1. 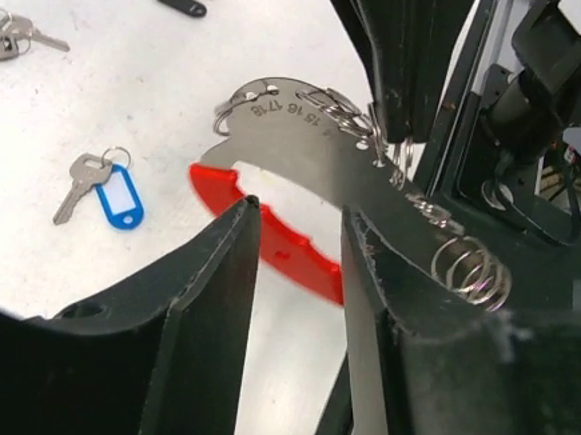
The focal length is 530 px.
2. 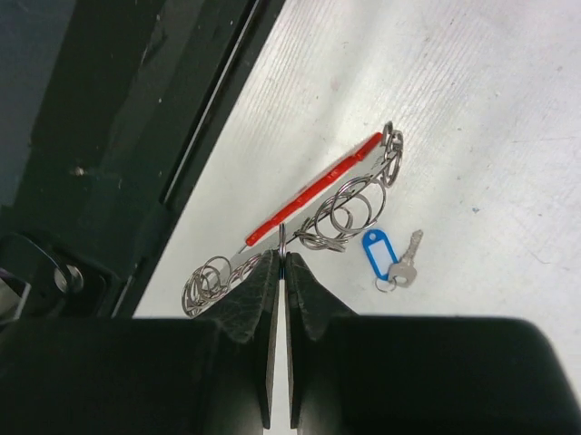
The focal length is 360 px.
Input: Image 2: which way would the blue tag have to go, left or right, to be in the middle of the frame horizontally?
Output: left
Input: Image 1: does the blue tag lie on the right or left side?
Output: left
